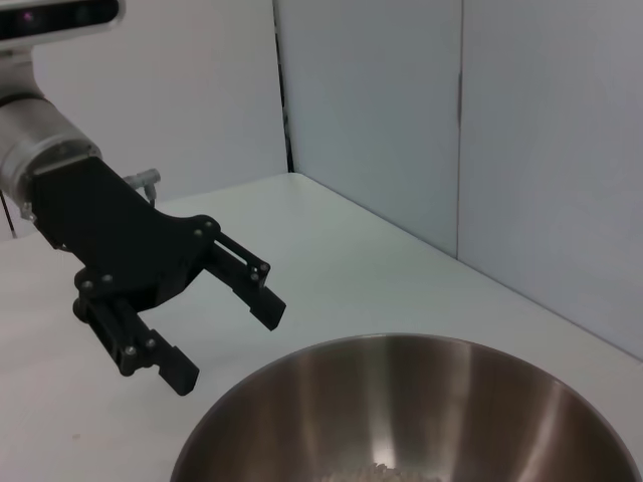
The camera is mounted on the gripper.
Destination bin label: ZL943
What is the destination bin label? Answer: ZL943
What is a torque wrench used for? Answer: It tightens bolts and nuts to a specific torque.
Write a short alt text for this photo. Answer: Black robot gripper near a shiny metal bowl
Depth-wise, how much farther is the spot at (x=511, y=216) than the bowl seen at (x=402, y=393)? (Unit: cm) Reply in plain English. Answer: Behind the bowl seen at (x=402, y=393), at a greater camera distance, sits the spot at (x=511, y=216), by 18.6 cm.
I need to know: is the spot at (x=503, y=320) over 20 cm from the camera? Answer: Yes.
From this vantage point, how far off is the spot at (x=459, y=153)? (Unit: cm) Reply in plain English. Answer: Measured from the camera, the spot at (x=459, y=153) is 61.5 cm away.
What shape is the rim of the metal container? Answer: The rim is round.
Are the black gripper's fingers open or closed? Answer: Open
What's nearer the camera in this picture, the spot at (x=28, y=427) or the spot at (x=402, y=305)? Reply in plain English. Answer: Depth-wise, of the spot at (x=28, y=427) and the spot at (x=402, y=305), the nearer is the spot at (x=28, y=427).
